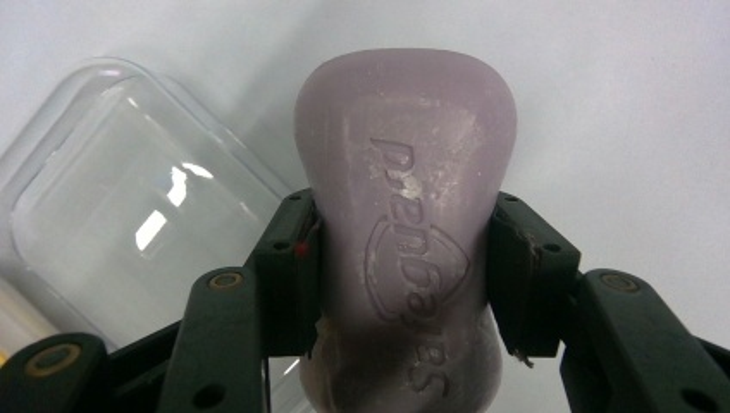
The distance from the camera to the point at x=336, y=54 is 0.134 metres.
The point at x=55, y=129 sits 0.141 metres from the camera.
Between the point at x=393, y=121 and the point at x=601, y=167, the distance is 0.100 metres.
